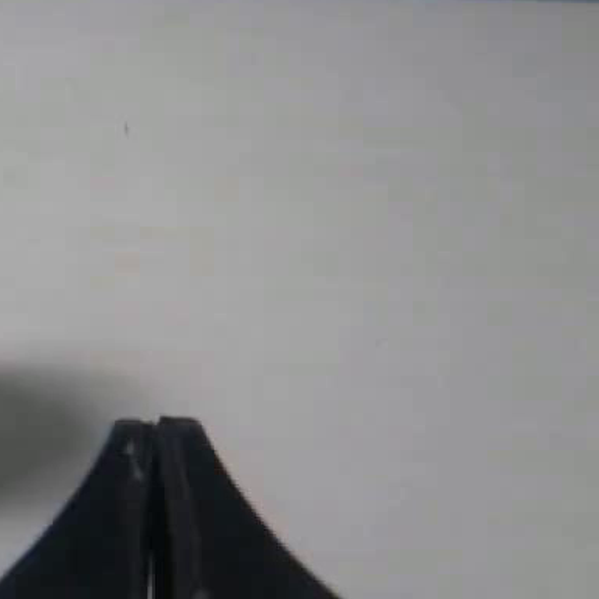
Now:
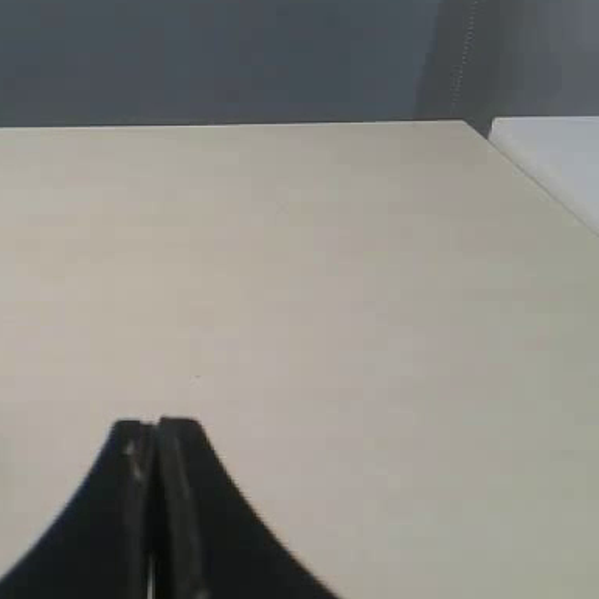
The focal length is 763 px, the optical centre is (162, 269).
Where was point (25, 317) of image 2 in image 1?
[199, 251]
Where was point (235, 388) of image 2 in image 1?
[419, 363]
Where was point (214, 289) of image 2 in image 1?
[400, 234]
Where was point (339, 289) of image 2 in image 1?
[541, 248]
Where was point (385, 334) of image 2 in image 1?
[591, 312]
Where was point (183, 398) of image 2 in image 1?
[364, 369]
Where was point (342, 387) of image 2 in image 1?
[537, 375]
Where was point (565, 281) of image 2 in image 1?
out of view
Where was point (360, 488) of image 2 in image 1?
[550, 500]
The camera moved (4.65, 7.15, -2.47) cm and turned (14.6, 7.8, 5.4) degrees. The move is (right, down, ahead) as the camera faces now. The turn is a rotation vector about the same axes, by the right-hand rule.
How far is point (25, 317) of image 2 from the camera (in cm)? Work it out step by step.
In image 1: (199, 251)
Lens distortion: small
With the camera's turn undone = (199, 251) rotated by (-14.6, -7.8, -5.4) degrees = (102, 450)
Parallax in y = 450 - 317 = 133 px
Pixels from centre = 450 - 269 = 181 px
Depth = (focal length * move down - pixels from centre * move ahead) / parallax = (763 * 7.15 - 181 * (-2.47)) / 133 = (5455.45 - (-447.07)) / 133 = 5902.52 / 133 = 44.4 cm
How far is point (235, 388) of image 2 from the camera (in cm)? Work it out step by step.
In image 1: (419, 363)
Lens distortion: small
With the camera's turn undone = (419, 363) rotated by (-14.6, -7.8, -5.4) degrees = (337, 543)
Parallax in y = 543 - 388 = 155 px
Pixels from centre = 543 - 269 = 274 px
Depth = (focal length * move down - pixels from centre * move ahead) / parallax = (763 * 7.15 - 274 * (-2.47)) / 155 = (5455.45 - (-676.78)) / 155 = 6132.23 / 155 = 39.6 cm
